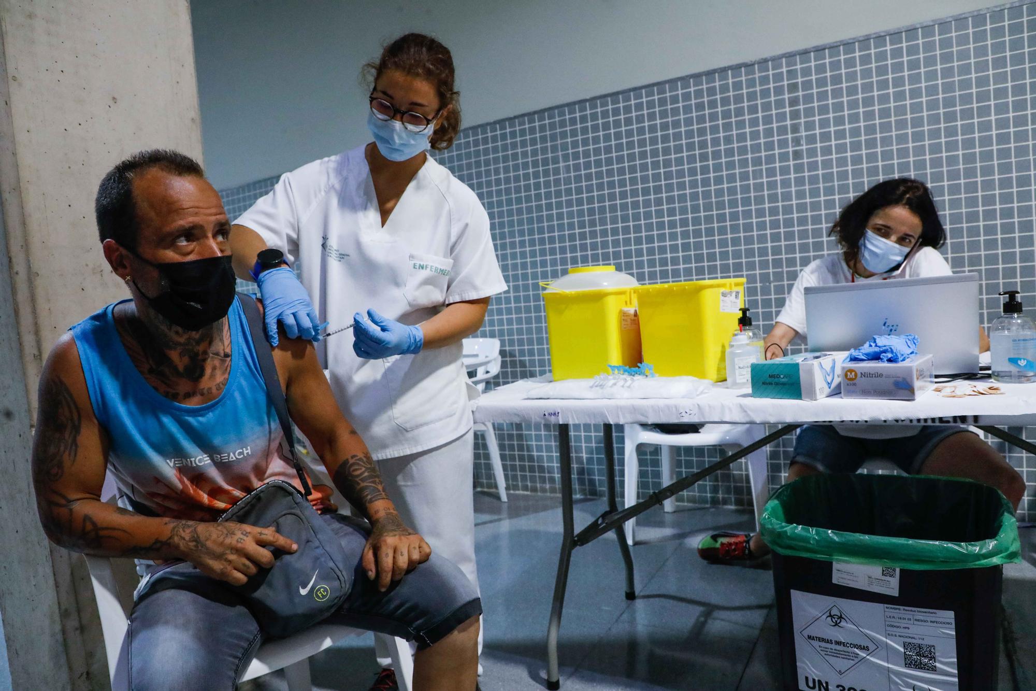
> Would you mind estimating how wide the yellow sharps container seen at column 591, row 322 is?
0.7 ft
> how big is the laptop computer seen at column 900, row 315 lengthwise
1.0 ft
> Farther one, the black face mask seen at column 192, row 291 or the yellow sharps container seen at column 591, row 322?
the yellow sharps container
